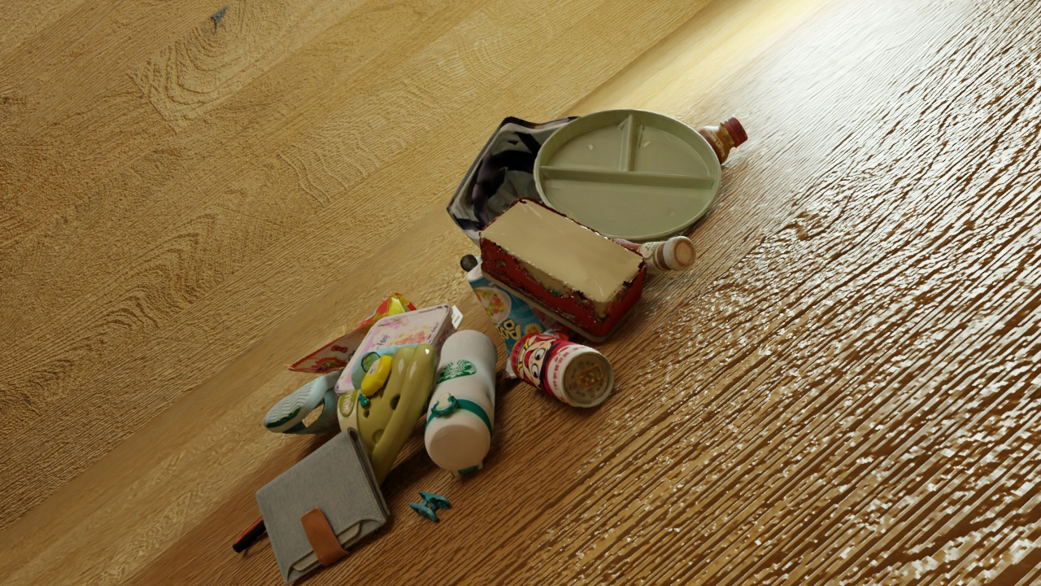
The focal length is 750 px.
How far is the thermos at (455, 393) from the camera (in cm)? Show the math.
Edge pixels: (472, 329), (454, 474)
Real span across the line of sight ≈ 15.0 cm
Apparent span = √((472 - 454)² + (474 - 329)²) = 146 px
Depth = focal length × real span / apparent span = 750 × 15.0 / 146 = 77.1 cm
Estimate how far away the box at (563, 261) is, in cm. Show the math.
Edge pixels: (490, 223), (632, 306)
Real span across the line of sight ≈ 17.0 cm
Apparent span = √((632 - 490)² + (306 - 223)²) = 164 px
Depth = focal length × real span / apparent span = 750 × 17.0 / 164 = 77.7 cm
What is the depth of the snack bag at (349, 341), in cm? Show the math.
Edge pixels: (297, 372), (407, 299)
Real span across the line of sight ≈ 20.5 cm
Apparent span = √((407 - 297)² + (372 - 299)²) = 132 px
Depth = focal length × real span / apparent span = 750 × 20.5 / 132 = 116.5 cm
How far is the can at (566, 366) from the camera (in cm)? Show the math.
Edge pixels: (512, 349), (611, 391)
Real span across the line of sight ≈ 10.1 cm
Apparent span = √((611 - 512)² + (391 - 349)²) = 108 px
Depth = focal length × real span / apparent span = 750 × 10.1 / 108 = 70.1 cm
